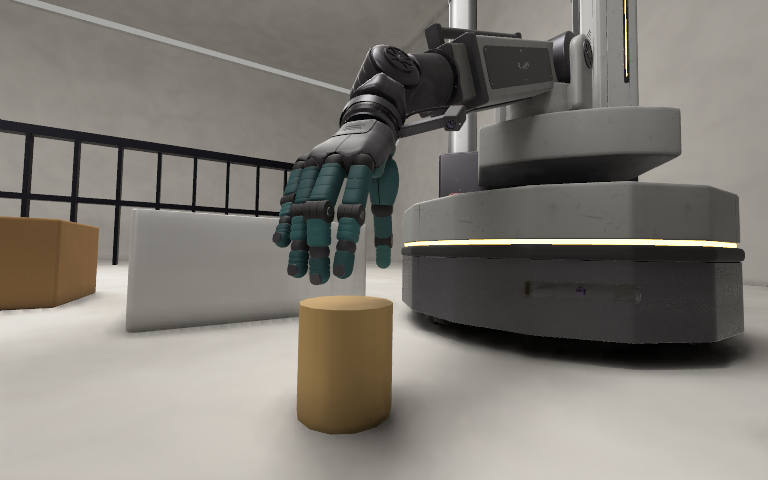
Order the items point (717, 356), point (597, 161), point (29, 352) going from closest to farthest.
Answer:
1. point (29, 352)
2. point (717, 356)
3. point (597, 161)

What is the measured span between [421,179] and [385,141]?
433.2 centimetres

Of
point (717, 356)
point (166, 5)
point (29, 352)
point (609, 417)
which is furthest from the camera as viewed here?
point (166, 5)

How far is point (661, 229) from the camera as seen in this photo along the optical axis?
0.414 m

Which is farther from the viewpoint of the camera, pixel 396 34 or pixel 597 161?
pixel 396 34

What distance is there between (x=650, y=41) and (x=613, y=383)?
2841mm

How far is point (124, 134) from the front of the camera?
4733 millimetres

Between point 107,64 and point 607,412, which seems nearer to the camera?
point 607,412

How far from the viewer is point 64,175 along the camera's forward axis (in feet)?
14.423

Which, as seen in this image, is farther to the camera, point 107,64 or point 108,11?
point 107,64

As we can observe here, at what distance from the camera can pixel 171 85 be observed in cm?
504.1

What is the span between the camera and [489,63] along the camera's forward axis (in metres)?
0.449

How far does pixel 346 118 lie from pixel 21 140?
636.2cm

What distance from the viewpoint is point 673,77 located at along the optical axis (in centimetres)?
203.1

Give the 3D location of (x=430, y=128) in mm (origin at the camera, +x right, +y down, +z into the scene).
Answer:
(50, -120, 334)

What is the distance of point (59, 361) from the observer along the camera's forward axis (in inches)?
15.88

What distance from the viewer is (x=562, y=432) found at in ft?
0.850

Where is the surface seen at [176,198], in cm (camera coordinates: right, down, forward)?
(-337.0, -67.4, 502.9)

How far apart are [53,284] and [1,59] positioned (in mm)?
6016

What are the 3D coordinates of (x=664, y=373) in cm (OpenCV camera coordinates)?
(35.7, 17.0, 39.4)

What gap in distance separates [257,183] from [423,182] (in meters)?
2.223

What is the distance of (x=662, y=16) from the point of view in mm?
2093

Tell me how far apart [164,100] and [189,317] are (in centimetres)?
593.1
